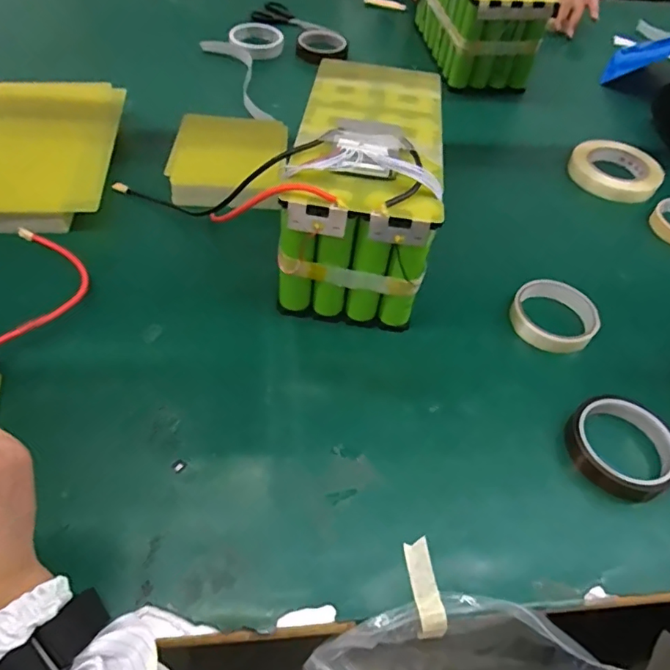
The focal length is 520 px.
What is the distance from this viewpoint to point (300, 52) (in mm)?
920

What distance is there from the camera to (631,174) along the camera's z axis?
73.2 centimetres

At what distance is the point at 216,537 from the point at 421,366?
0.244 meters

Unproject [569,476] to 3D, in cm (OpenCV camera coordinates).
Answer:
(20.4, 12.3, 45.7)

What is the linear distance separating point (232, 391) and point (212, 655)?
239 millimetres

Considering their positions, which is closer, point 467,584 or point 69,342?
point 467,584

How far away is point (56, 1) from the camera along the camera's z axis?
111.4 cm

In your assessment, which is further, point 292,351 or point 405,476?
point 292,351

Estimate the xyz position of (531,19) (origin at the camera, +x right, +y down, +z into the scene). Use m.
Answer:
(0.298, -0.477, 0.793)

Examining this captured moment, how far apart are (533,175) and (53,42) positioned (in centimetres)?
105.8

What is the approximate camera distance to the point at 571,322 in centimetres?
54.8

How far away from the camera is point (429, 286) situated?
56.9cm

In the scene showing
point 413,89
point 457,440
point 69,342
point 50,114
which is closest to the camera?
point 457,440

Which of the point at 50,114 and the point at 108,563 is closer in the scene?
the point at 108,563

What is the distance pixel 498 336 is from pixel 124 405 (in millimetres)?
368

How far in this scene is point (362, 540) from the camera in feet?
1.319

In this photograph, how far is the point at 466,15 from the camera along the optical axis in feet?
2.609

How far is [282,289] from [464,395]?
0.682 ft

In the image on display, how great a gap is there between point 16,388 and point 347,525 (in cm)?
31.8

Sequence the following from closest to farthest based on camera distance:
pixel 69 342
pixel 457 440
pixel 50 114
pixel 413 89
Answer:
1. pixel 457 440
2. pixel 69 342
3. pixel 413 89
4. pixel 50 114

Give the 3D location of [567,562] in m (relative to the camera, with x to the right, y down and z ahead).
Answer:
(0.178, 0.175, 0.402)

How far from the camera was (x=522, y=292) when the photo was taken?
0.569 meters

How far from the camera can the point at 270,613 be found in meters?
0.366
